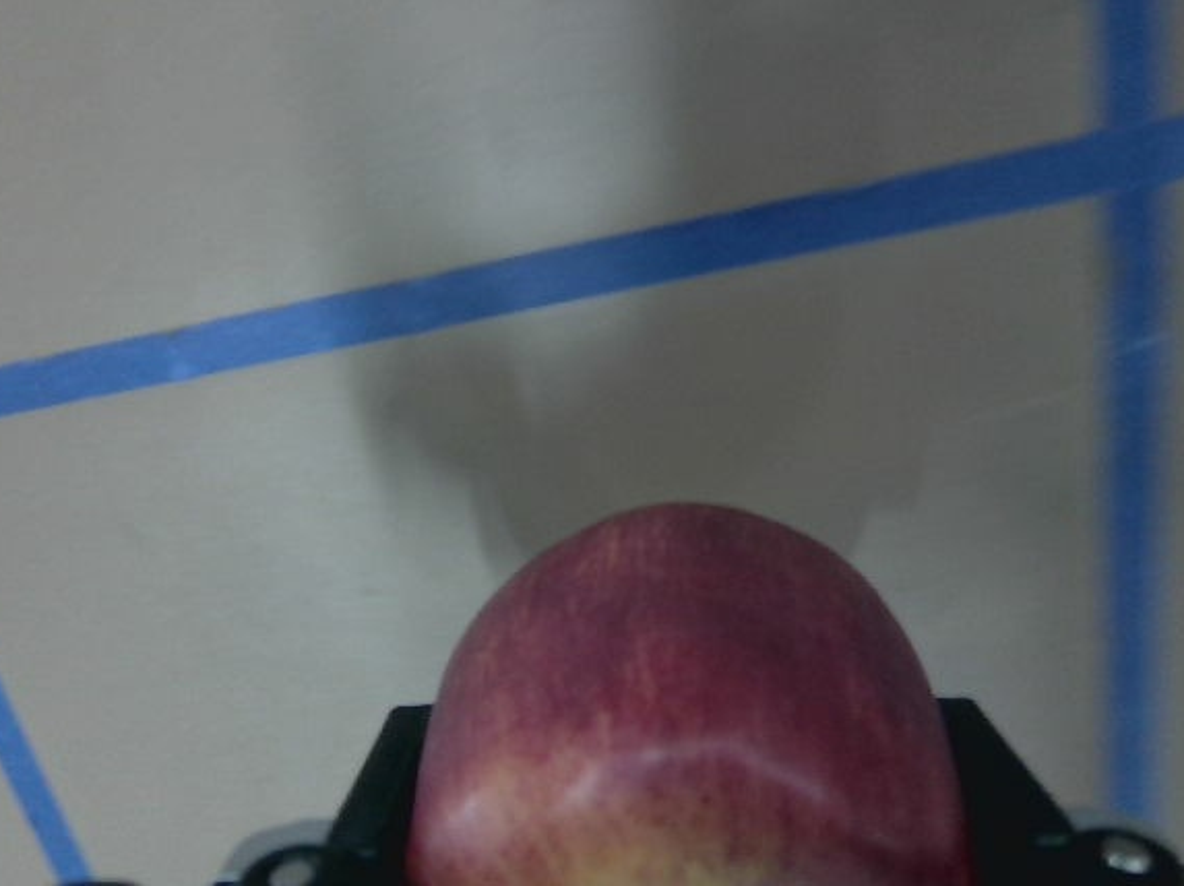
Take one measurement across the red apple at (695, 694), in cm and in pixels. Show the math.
Actual size ≈ 6.8 cm
Opposite edges: (439, 694), (932, 694)
Size in the image = 932 − 439 = 493 px
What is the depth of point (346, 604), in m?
0.191
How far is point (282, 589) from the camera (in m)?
0.191
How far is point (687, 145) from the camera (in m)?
0.158
